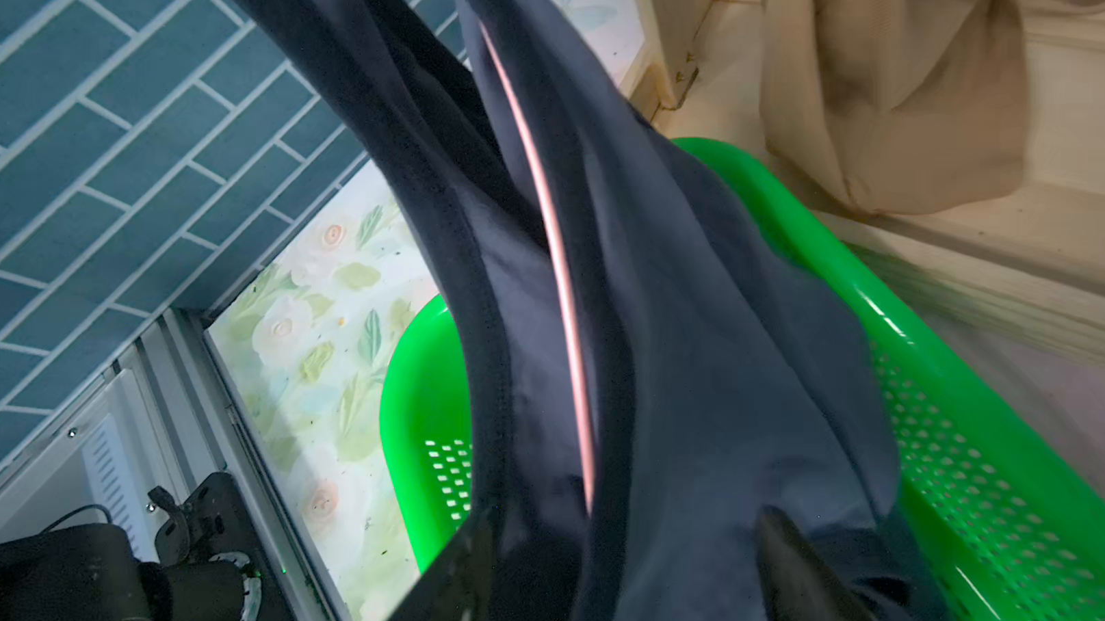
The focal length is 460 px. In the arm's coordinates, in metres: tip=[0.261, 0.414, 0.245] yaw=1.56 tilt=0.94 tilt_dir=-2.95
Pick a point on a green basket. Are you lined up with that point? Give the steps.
Green basket: pixel (1055, 583)
Spot straight below the gripper: (709, 517)
Gap right in the image ≈ 0.151 m
Gap up in the image ≈ -0.021 m
Image right, in the arm's axes = (cos(yaw), sin(yaw)) = (cos(1.56), sin(1.56)) = (0.011, 1.000)
Image up, in the arm's axes = (-sin(yaw), cos(yaw)) = (-1.000, 0.011)
Move = gap right × image right + gap up × image up = 0.151 × (0.011, 1.000) + (-0.021) × (-1.000, 0.011) = (0.023, 0.151) m
New position = tip + move = (0.261, 0.414) + (0.023, 0.151) = (0.284, 0.565) m
Length of the move = √(0.023² + 0.151²) = 0.153 m
Lined up (within 0.02 m)? 0.153 ≥ 0.02, so no
